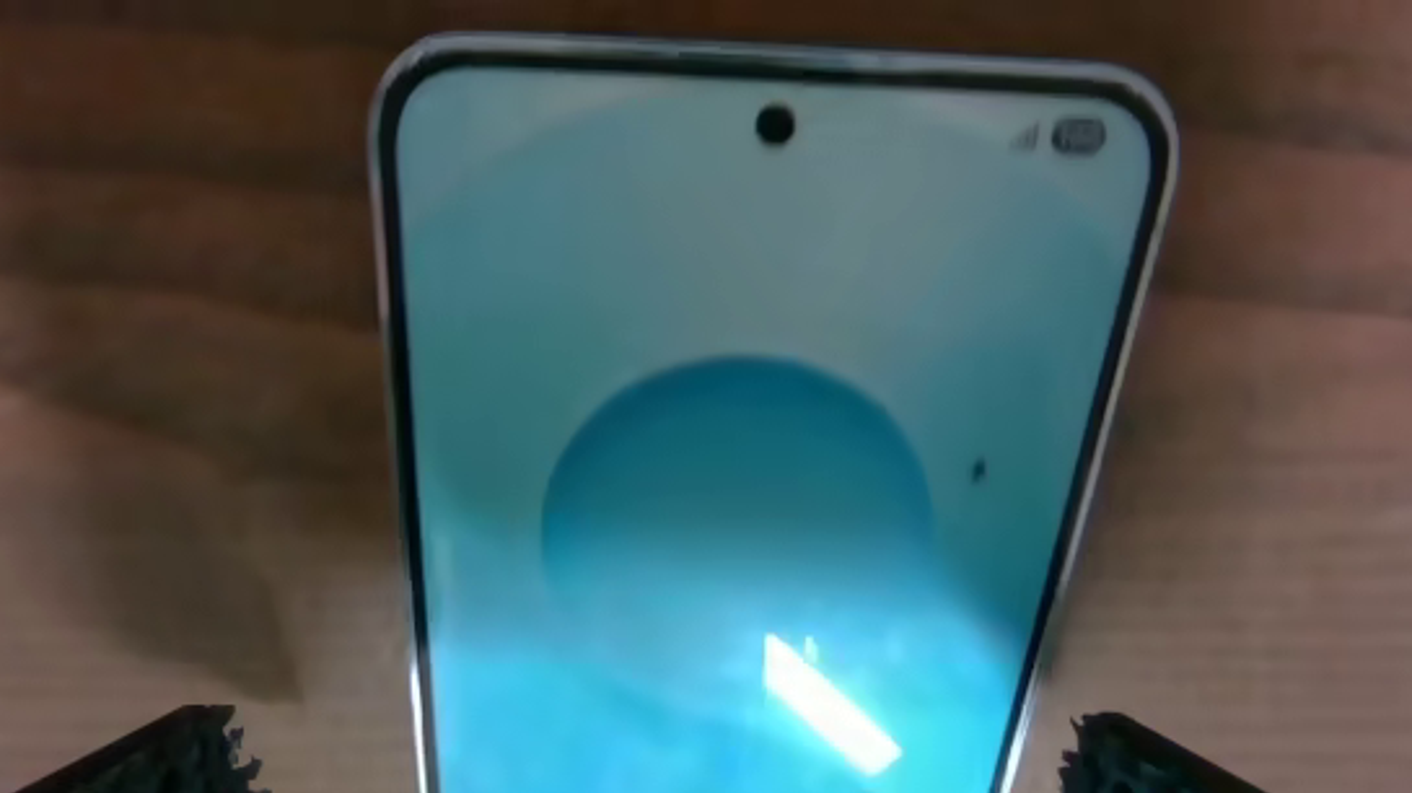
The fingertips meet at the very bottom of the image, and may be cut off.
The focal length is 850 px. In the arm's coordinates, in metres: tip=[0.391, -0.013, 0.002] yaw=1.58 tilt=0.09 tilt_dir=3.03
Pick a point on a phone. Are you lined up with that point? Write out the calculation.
Phone: pixel (768, 519)
Spot straight below the gripper: (636, 748)
Error right in the picture: about 0.013 m
Error up in the picture: about 0.029 m
Picture right, in the arm's axes = (cos(yaw), sin(yaw)) = (cos(1.58), sin(1.58)) = (-0.009, 1.000)
Picture up, in the arm's axes = (-sin(yaw), cos(yaw)) = (-1.000, -0.009)
Move = error right * picture right + error up * picture up = 0.013 * (-0.009, 1.000) + 0.029 * (-1.000, -0.009) = (-0.029, 0.013) m
Goal = tip + move = (0.391, -0.013) + (-0.029, 0.013) = (0.362, 0.000) m
Distance to move = sqrt((-0.029)^2 + 0.013^2) = 0.032 m
Lined up (within 0.02 m)? 0.032 >= 0.02, so no
